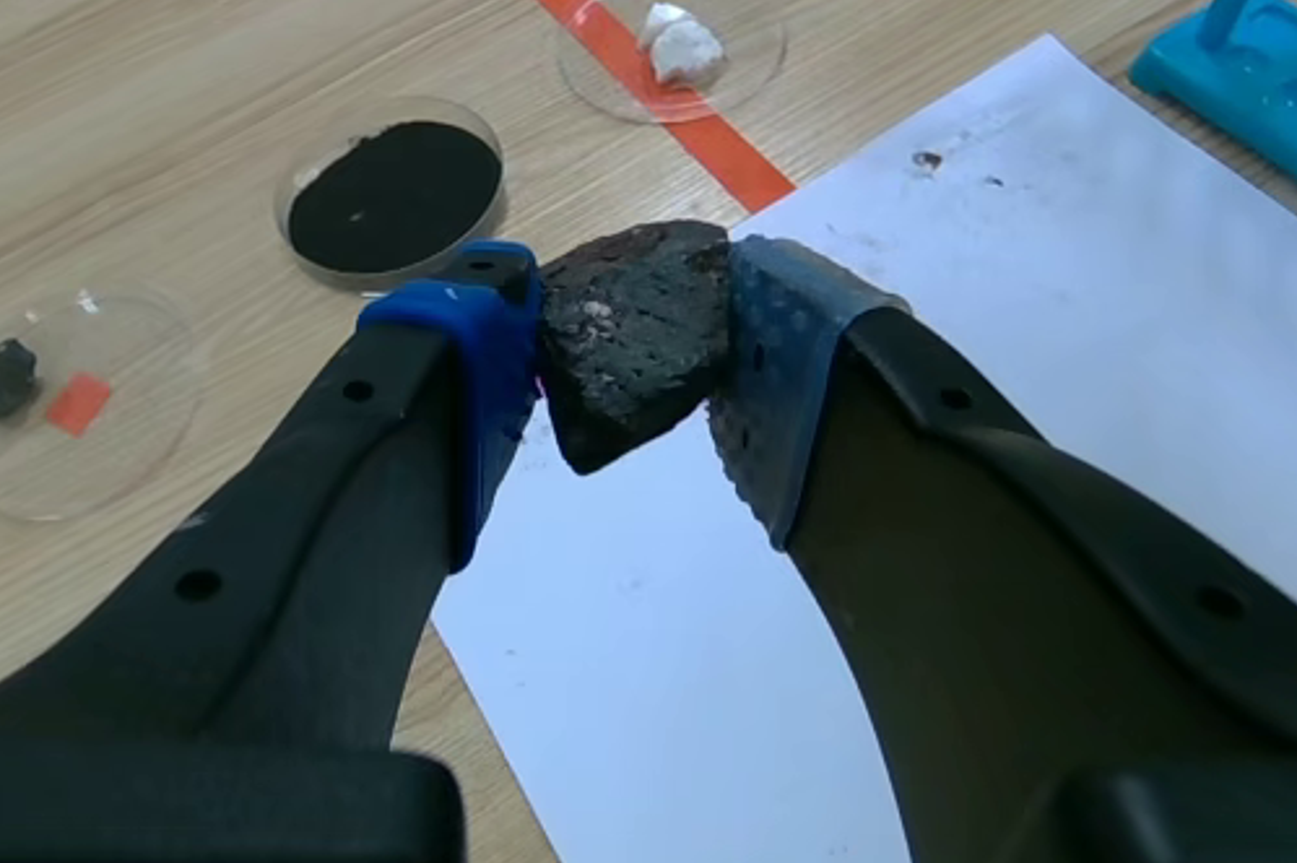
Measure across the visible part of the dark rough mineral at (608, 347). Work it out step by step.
Physical size ~ 2.5 cm
Edges: (539, 349), (728, 344)
Size in pixels = sqrt((728 - 539)**2 + (349 - 344)**2) = 189 px
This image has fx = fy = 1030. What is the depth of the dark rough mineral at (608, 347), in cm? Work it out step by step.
Depth = focal length * physical size / size in pixels = 1030 * 2.5 / 189 = 13.6 cm
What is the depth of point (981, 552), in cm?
8.8
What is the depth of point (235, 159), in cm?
41.5
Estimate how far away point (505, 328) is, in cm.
12.4
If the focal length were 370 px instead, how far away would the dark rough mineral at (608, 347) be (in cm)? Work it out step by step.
Depth = focal length * physical size / size in pixels = 370 * 2.5 / 189 = 4.9 cm
